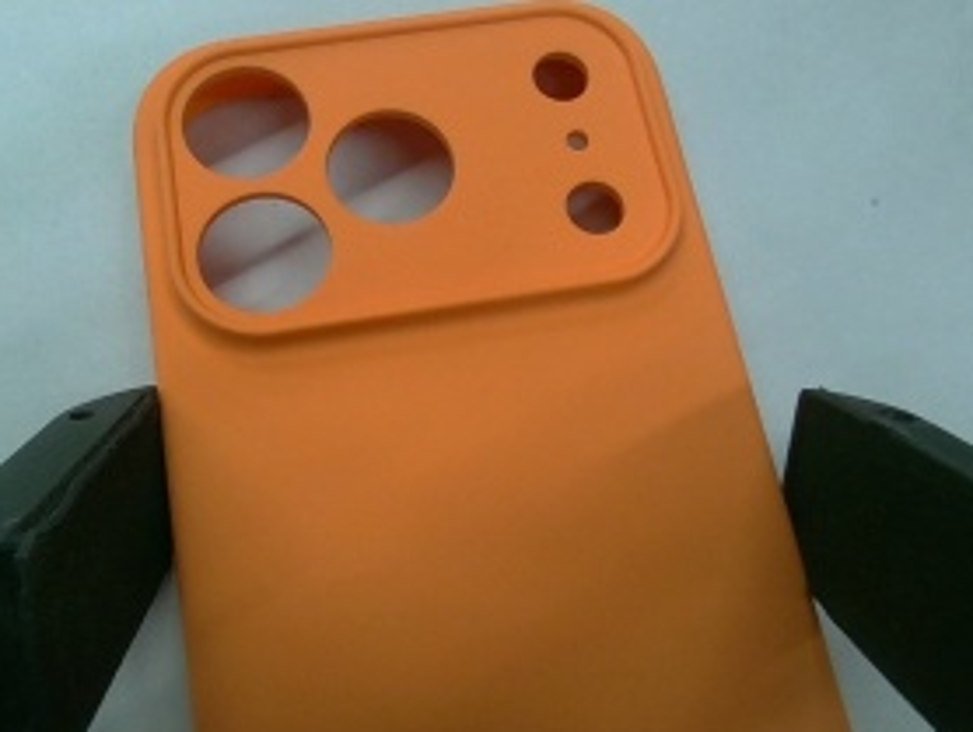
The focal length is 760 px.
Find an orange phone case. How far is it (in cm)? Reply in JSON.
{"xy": [505, 639], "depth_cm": 8.2}
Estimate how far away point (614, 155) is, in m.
0.094
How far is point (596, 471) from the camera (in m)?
0.086
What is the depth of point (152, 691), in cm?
9.8
